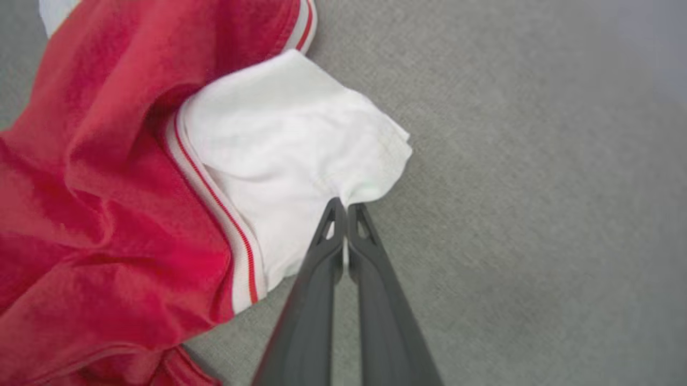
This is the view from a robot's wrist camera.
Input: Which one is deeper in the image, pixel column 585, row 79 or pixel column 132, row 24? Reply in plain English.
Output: The more distant is pixel column 585, row 79.
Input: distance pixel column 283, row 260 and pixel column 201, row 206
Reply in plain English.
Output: Best guess: 50mm.
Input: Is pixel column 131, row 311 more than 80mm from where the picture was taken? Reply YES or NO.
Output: YES.
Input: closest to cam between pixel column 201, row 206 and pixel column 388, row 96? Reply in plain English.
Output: Pretty sure it's pixel column 201, row 206.
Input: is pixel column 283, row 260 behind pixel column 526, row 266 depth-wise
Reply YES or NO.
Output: NO.
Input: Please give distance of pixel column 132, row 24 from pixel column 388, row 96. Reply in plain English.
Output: Straight line: 137mm.
